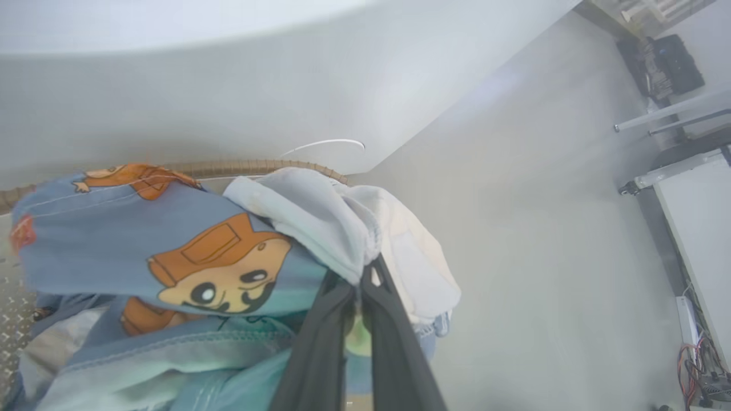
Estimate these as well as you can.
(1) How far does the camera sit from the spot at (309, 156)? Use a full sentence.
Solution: Looking through the camera, the spot at (309, 156) is about 30.3 cm away.
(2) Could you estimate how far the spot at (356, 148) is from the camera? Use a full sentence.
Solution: The z-distance from the camera to the spot at (356, 148) is 33.2 cm.
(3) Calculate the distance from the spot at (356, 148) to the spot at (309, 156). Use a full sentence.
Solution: The straight-line distance between the spot at (356, 148) and the spot at (309, 156) is 6.0 cm.
